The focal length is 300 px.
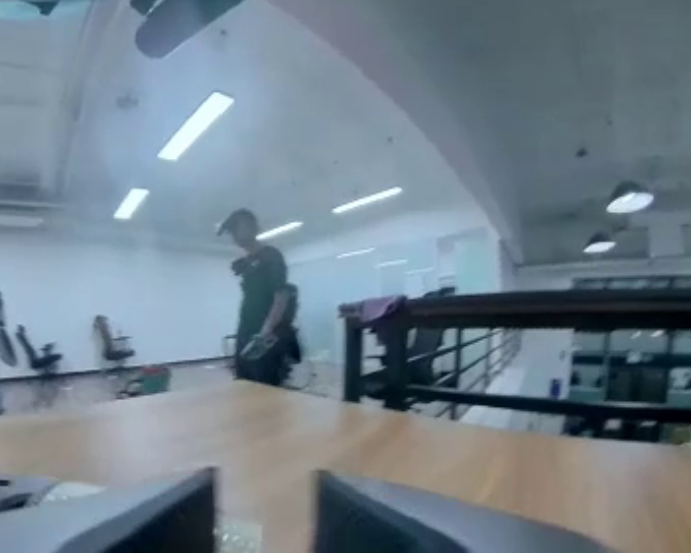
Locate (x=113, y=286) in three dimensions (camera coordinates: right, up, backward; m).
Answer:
(-4.228, -0.037, -4.396)

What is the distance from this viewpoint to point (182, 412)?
58.2cm

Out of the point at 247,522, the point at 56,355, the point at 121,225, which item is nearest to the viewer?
the point at 247,522

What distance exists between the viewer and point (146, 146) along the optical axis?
3374 millimetres

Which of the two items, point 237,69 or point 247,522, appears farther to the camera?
point 237,69

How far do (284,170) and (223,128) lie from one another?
4.265 feet

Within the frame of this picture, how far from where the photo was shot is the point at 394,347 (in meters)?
0.822

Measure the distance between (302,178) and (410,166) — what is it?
5.856 feet

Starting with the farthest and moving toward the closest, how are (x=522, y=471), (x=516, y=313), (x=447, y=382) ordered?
1. (x=447, y=382)
2. (x=516, y=313)
3. (x=522, y=471)

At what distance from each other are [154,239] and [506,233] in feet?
20.217

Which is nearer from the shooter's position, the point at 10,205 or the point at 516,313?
the point at 516,313

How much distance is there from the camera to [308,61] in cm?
288.7

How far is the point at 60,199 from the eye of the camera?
11.904ft

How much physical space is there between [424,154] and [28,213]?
6643 millimetres

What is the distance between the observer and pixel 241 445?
0.438 m

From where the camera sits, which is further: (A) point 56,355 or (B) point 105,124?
(A) point 56,355

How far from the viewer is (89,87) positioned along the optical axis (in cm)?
219.9

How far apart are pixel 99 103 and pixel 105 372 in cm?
444.7

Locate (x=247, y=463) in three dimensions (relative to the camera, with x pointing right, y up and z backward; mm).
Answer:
(-141, -285, -376)

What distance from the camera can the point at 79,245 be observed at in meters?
4.059

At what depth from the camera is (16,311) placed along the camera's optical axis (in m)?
3.080

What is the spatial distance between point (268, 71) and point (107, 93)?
178.3 cm

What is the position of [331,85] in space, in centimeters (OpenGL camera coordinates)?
(-7.1, 221.3, -326.2)
